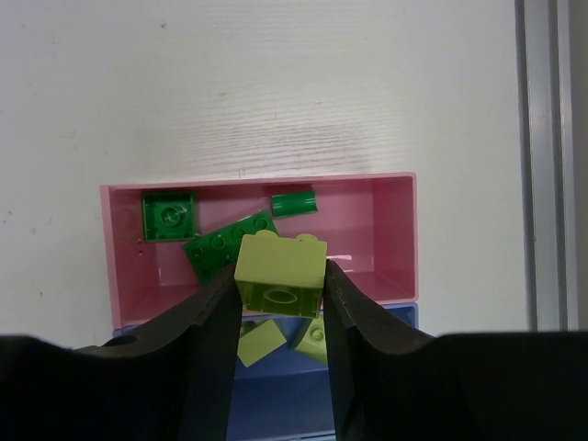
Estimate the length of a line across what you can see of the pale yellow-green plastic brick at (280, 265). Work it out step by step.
True size ≈ 3.1 cm
Edge pixels: (275, 314), (284, 237)
Size in pixels = √((284 − 275)² + (314 − 237)²) = 78 px
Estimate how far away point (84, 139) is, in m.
0.245
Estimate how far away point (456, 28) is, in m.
0.272
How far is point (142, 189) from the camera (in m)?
0.196
